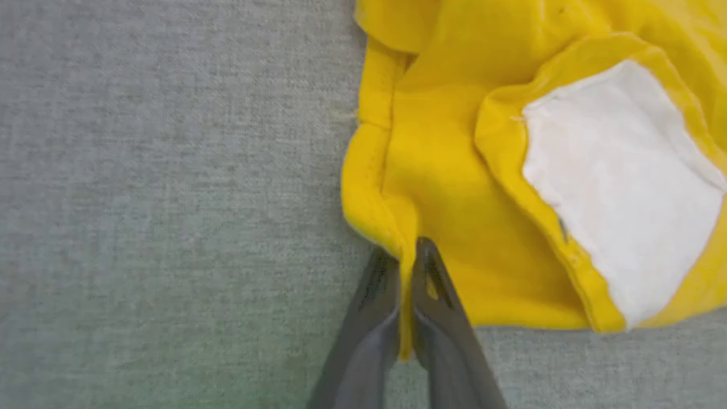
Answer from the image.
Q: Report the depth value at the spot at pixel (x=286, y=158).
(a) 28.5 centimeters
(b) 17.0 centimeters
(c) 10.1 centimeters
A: (c)
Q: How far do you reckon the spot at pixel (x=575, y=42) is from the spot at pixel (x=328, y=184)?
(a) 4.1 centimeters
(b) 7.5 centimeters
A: (b)
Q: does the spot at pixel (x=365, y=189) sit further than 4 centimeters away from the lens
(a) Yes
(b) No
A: (a)
